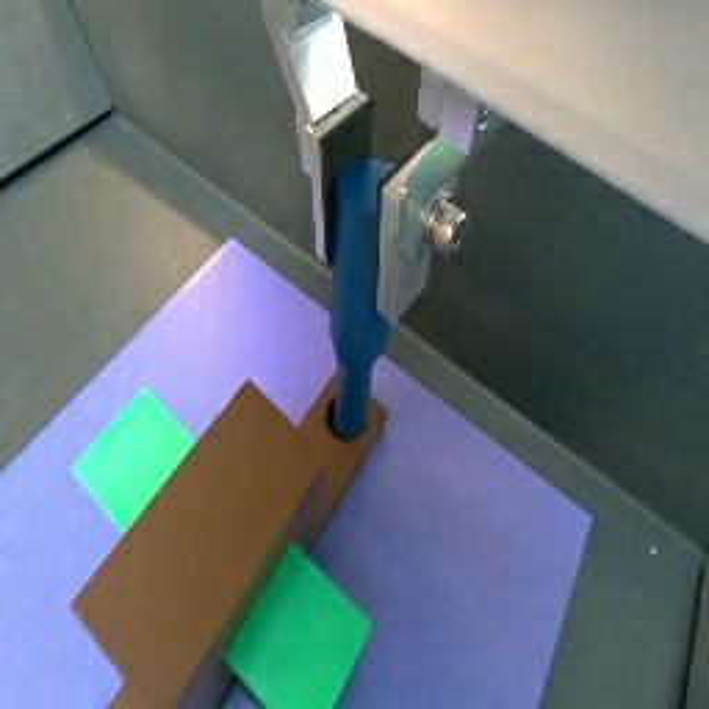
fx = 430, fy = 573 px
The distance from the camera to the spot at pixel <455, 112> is 95 mm.
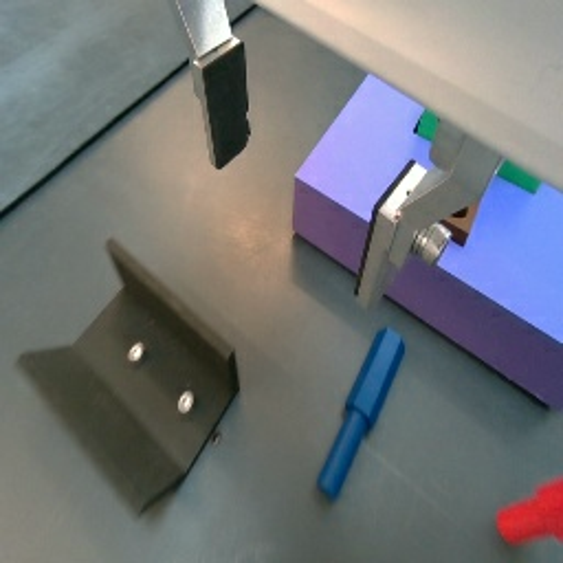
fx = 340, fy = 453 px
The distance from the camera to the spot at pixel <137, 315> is 275 mm.
